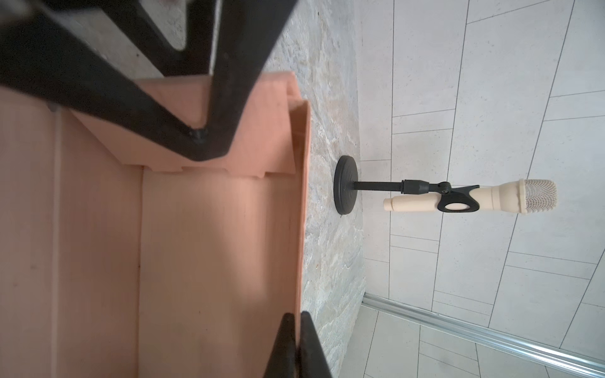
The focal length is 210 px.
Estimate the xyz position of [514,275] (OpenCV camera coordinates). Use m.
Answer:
(0.542, 0.161, 0.514)

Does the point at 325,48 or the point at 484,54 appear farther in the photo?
the point at 484,54

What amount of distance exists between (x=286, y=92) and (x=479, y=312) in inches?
31.71

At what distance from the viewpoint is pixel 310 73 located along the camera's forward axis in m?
0.297

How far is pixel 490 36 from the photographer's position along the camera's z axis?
385 mm

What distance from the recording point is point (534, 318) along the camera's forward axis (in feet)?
1.733

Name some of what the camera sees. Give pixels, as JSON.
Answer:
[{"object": "paper box", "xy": [213, 245]}]

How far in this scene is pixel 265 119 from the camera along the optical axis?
79 mm

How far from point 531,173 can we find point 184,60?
63.0cm

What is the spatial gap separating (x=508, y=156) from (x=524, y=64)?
15.5cm

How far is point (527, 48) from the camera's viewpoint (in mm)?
370

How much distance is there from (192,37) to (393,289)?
79.5 cm

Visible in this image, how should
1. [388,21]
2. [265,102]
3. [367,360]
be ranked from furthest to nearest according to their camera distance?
[367,360]
[388,21]
[265,102]

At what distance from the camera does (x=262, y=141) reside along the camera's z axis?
8.8cm

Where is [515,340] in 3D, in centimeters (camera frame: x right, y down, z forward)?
(59.5, 33.6, 56.1)

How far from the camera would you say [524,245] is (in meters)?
0.482

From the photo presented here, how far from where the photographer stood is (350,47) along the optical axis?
42.7 centimetres

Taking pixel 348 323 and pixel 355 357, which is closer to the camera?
pixel 348 323
